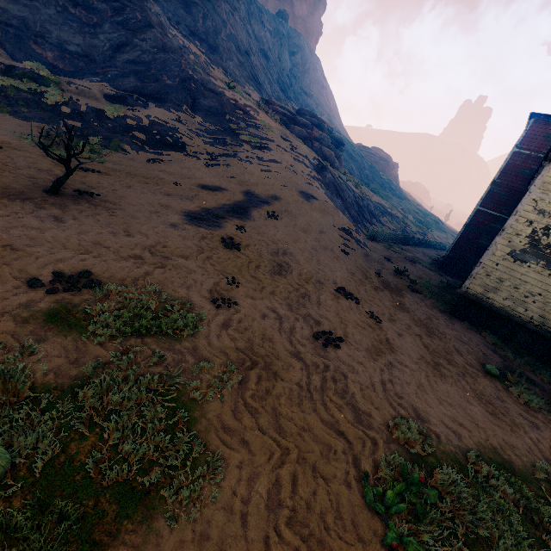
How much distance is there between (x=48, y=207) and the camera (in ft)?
21.6

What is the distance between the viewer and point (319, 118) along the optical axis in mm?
38094

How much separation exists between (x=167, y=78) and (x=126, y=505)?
81.8ft

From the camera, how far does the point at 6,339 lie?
3.15m

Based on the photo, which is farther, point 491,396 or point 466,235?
point 466,235

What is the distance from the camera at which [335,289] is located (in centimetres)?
846

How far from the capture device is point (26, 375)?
2.86 meters

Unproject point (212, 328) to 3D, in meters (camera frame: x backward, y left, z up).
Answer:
(-4.70, 1.08, -0.90)

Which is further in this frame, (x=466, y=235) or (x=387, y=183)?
(x=387, y=183)

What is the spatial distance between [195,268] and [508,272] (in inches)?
434

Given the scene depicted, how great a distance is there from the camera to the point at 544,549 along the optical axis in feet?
10.1

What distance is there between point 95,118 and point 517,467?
20724 millimetres

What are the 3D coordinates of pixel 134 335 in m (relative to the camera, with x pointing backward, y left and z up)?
(-3.87, 1.98, -0.84)

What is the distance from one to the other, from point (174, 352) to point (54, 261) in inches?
115

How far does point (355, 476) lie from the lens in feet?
10.6

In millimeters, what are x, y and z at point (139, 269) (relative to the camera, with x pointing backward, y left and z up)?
(-5539, 2726, 130)

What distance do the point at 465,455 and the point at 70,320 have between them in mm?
6113

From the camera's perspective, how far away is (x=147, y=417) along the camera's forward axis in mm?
2871

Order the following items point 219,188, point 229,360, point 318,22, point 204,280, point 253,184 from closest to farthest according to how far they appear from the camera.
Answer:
point 229,360 → point 204,280 → point 219,188 → point 253,184 → point 318,22

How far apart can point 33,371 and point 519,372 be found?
10423 millimetres

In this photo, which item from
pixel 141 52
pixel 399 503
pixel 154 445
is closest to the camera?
pixel 154 445

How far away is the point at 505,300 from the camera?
10195 millimetres
